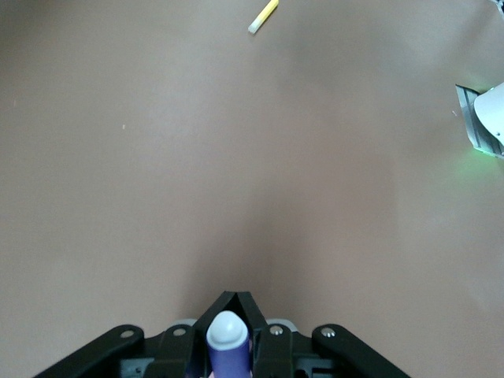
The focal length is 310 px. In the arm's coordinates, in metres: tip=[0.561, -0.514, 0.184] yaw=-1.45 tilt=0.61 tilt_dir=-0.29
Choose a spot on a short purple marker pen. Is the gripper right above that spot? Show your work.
Short purple marker pen: at (227, 346)
Where the gripper would land: (199, 326)
Gap right in the picture ≈ -0.012 m (measured in the arm's xy plane; from this camera angle, the point appears right of the landing spot)
Gap up in the picture ≈ -0.019 m
Picture right, in the arm's axes = (cos(yaw), sin(yaw)) = (cos(-1.45), sin(-1.45)) = (0.121, -0.993)
Picture up, in the arm's axes = (-sin(yaw), cos(yaw)) = (0.993, 0.121)
Move = gap right × picture right + gap up × picture up = -0.012 × (0.121, -0.993) + (-0.019) × (0.993, 0.121) = (-0.020, 0.010) m
Goal = tip + move = (0.561, -0.514) + (-0.020, 0.010) = (0.541, -0.504) m
Length of the move = √((-0.020)² + 0.010²) = 0.022 m
Lined up (within 0.02 m)? 0.022 ≥ 0.02, so no
